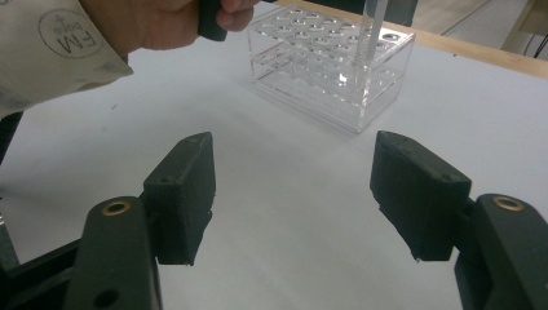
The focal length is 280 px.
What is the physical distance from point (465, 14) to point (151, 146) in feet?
9.03

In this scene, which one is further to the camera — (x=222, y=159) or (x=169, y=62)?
(x=169, y=62)

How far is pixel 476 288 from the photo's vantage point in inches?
2.52

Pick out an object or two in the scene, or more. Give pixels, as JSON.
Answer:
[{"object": "clear acrylic tube rack", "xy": [332, 67]}]

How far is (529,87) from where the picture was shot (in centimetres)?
31.8

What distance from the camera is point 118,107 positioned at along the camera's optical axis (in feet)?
1.08

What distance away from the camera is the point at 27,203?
0.24 metres

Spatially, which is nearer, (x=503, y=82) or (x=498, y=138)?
(x=498, y=138)

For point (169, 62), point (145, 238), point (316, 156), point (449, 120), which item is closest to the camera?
point (145, 238)

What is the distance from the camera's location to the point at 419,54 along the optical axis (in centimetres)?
38.2

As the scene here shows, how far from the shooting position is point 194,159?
0.08 meters

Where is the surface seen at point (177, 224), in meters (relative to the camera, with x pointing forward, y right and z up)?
(0.074, -0.025, -0.018)

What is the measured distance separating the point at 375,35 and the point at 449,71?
0.19 meters

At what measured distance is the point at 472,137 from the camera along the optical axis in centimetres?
26.7

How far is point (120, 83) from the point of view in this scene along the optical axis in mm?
368

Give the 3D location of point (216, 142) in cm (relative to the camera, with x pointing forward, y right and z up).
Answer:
(28.0, -5.7, 1.2)

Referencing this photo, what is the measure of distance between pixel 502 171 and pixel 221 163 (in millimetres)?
244

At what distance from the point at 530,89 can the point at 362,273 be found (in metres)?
0.30
